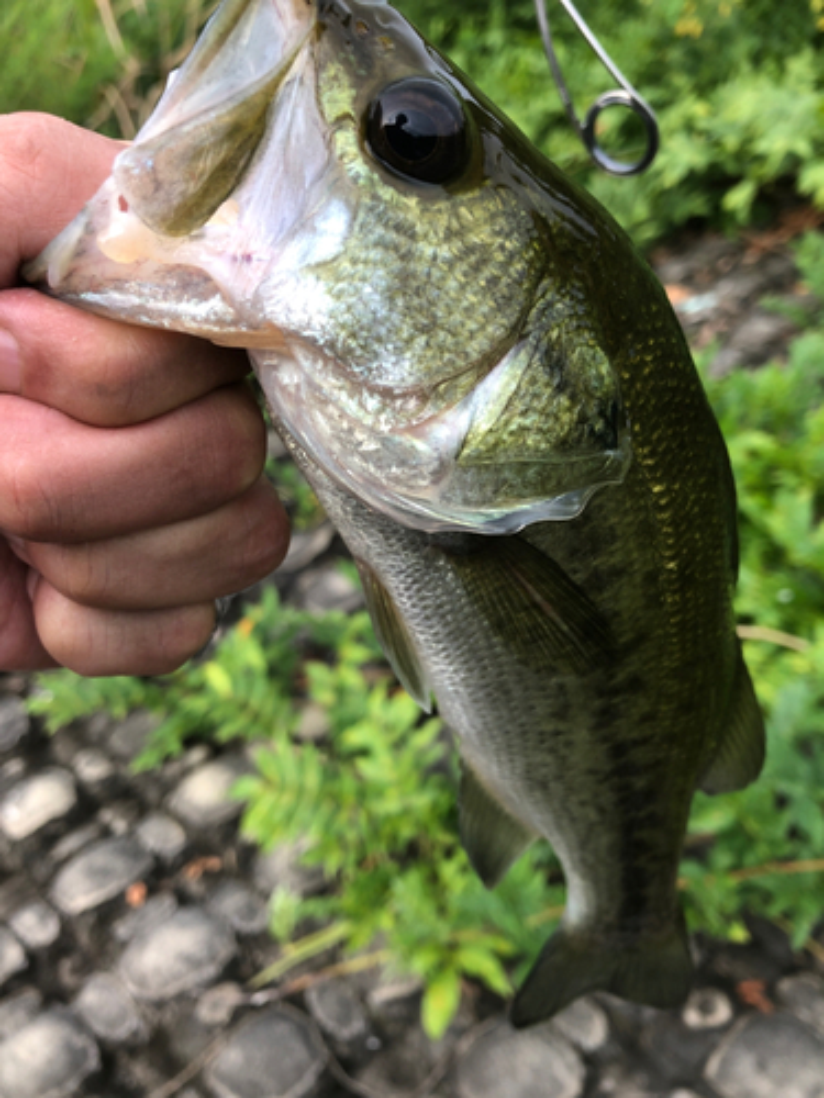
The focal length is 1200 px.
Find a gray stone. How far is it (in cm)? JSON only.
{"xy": [176, 956], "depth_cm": 73.8}
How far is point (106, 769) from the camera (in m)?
0.86
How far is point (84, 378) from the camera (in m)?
0.39
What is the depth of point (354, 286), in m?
0.37
